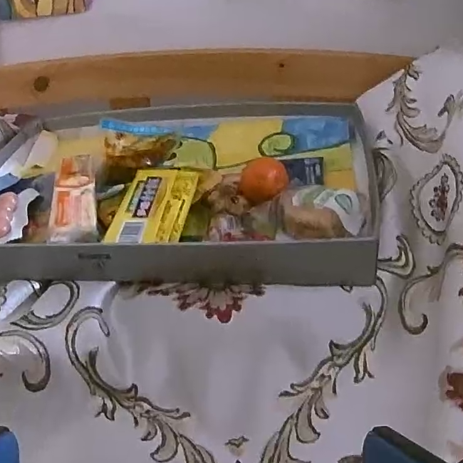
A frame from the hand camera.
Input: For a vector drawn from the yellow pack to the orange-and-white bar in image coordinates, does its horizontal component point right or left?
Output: left
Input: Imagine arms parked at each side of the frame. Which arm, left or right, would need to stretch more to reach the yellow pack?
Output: right
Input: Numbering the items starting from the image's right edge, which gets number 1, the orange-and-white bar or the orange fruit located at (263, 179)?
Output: the orange fruit
